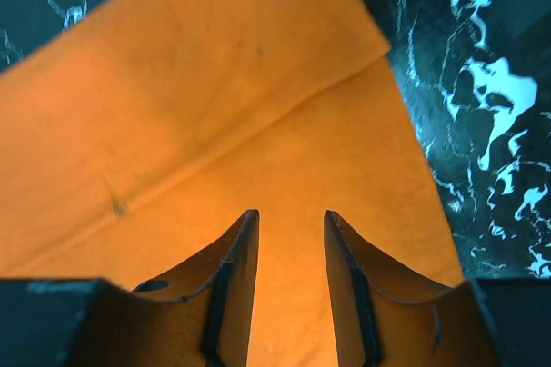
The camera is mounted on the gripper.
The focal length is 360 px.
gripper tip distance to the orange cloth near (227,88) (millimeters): 83
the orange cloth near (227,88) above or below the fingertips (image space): above
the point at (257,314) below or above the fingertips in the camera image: below
